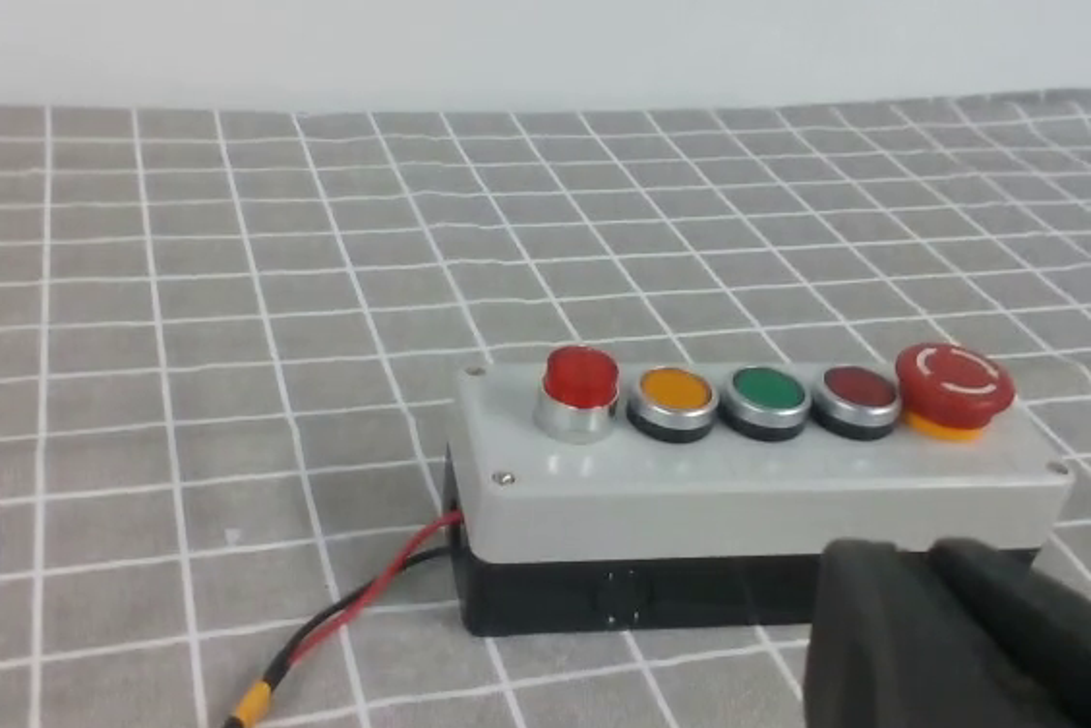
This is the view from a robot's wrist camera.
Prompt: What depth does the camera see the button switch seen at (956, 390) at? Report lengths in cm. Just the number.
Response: 40

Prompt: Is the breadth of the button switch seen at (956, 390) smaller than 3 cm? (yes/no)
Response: no

